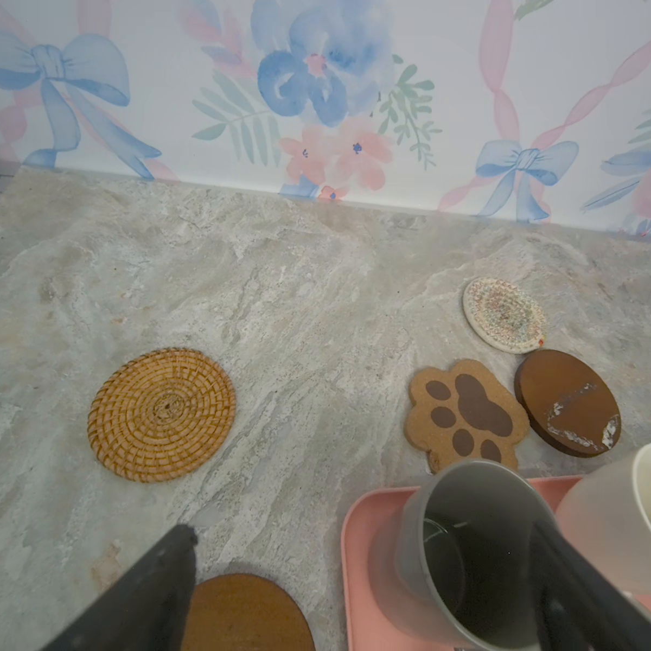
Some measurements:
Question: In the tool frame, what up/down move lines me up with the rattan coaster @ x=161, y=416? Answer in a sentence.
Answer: The up/down move of the end effector in its own frame that lines it up with the rattan coaster @ x=161, y=416 is 9.7 cm down.

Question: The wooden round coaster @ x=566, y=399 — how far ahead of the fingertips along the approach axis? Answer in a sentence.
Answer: The gripper's remaining advance to be level with the wooden round coaster @ x=566, y=399 is 23.3 cm.

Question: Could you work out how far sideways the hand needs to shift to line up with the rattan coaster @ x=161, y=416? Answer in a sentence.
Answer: For the fingers to line up with the rattan coaster @ x=161, y=416, the hand should shift 15.1 cm to the left.

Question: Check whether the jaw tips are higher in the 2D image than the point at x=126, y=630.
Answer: Yes.

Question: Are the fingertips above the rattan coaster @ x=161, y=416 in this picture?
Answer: No.

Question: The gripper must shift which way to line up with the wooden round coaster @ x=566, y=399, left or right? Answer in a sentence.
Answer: With respect to the fingers, the wooden round coaster @ x=566, y=399 is located on the right.

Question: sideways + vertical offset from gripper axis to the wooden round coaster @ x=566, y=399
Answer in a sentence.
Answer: To line the gripper up with the wooden round coaster @ x=566, y=399 in its own frame, it should move 21.0 cm to the right and 13.3 cm down.

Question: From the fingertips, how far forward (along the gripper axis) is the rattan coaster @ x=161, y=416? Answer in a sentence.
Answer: In the gripper's forward direction, the gap from the tips to the rattan coaster @ x=161, y=416 measures 16.4 cm.

